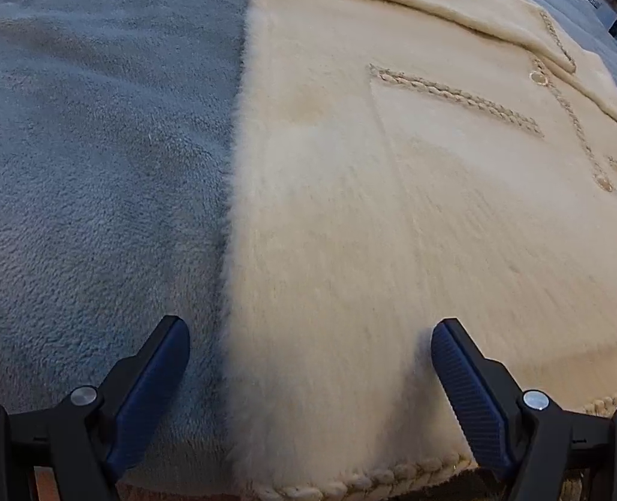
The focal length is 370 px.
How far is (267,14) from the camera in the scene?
20.7cm

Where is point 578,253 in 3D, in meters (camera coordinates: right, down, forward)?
(0.151, 0.004, 0.166)

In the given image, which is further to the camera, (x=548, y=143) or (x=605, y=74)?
(x=605, y=74)

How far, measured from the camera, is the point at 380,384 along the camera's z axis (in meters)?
0.11

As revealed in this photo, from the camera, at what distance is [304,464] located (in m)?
0.10

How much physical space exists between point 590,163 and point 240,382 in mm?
315

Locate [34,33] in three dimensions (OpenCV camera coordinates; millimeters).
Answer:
(-166, -127, 146)

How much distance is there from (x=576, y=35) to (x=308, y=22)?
2.248 feet

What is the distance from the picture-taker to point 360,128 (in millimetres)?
166

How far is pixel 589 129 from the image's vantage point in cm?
28.3

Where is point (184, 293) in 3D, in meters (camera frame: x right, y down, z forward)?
(-0.039, 0.014, 0.111)

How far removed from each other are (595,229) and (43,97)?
32.2 cm

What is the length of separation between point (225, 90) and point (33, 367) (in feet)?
0.47

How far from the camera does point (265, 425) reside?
0.10 m

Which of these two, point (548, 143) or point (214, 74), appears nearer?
point (214, 74)

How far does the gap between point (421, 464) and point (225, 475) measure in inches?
2.48

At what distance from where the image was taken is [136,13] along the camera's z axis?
0.18 metres

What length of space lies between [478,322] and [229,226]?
97 millimetres

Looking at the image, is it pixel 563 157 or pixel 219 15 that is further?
pixel 563 157

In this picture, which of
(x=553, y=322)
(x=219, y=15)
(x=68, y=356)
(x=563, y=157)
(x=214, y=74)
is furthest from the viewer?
(x=563, y=157)

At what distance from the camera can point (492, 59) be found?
267 millimetres

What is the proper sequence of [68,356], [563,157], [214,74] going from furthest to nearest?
[563,157], [214,74], [68,356]

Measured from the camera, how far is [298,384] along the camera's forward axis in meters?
0.10
